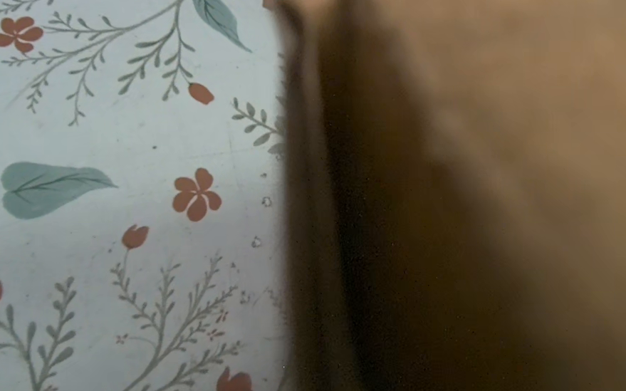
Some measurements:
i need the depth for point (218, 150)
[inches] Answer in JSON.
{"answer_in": 6.8}
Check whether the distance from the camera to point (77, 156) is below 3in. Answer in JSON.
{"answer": false}
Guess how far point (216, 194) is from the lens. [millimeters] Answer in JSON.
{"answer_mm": 167}
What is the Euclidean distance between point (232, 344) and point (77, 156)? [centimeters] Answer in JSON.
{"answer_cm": 7.7}
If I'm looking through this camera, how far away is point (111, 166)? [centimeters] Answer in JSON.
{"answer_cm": 16.1}
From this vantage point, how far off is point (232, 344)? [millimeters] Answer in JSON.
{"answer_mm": 153}
